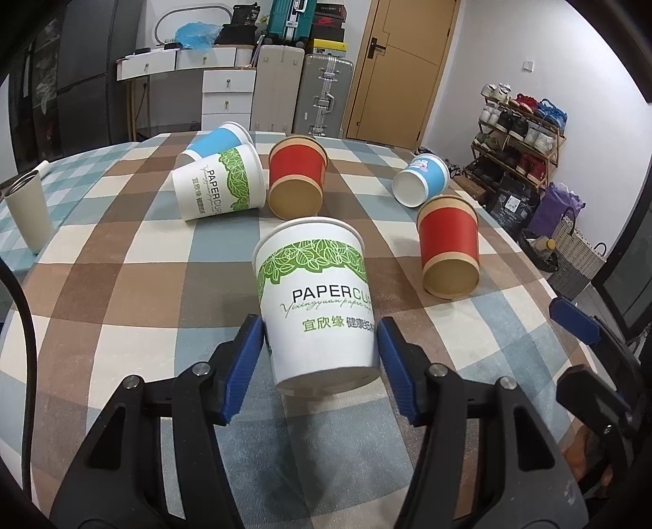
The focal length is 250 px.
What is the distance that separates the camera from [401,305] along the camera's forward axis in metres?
0.202

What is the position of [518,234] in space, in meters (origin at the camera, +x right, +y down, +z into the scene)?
(1.213, -0.142, 1.186)

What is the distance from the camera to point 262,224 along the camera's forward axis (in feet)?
0.821

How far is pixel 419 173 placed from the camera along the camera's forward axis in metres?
0.313

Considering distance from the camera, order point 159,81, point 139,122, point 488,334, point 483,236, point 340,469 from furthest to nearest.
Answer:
point 139,122 → point 159,81 → point 483,236 → point 488,334 → point 340,469

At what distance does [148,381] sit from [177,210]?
19.0cm

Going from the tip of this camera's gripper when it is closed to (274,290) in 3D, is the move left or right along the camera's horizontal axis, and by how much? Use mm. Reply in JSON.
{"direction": "left", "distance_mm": 23}

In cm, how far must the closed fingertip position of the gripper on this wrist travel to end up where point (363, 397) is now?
6.1

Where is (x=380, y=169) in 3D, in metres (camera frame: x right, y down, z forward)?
(0.111, -0.164, 0.437)

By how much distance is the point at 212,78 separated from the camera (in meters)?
1.204

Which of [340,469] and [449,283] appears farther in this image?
[449,283]

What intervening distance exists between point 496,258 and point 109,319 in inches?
17.43

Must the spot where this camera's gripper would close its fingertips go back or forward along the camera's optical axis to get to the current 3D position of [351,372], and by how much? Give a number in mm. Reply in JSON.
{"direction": "back", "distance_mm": 31}

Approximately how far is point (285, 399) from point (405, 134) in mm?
2815

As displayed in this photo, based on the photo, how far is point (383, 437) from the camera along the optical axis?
0.120m

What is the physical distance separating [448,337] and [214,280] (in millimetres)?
198

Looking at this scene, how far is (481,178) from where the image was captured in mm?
1530

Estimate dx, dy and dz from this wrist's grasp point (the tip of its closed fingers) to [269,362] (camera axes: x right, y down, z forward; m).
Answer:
(-0.033, 0.032, 0.017)

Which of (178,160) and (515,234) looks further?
(515,234)

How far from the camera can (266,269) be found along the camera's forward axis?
0.128m

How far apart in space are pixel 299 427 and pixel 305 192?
0.200 metres

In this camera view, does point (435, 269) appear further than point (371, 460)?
Yes

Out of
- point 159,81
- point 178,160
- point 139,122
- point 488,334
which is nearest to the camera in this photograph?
point 488,334

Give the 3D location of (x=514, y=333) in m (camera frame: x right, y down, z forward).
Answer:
(0.203, 0.079, 0.196)

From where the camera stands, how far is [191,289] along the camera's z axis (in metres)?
0.175

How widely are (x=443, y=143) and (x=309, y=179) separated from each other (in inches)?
102.93

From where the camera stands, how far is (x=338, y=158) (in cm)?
43.7
